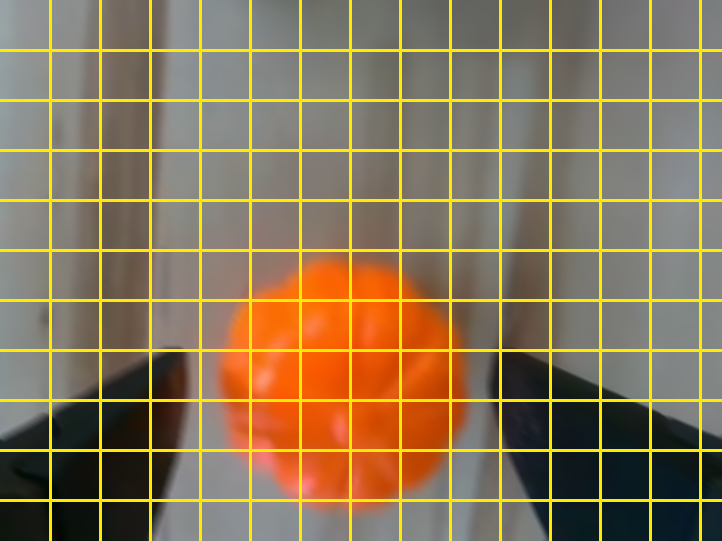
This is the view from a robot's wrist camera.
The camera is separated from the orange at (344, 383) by 10.0 cm.
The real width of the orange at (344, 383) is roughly 5.0 cm.
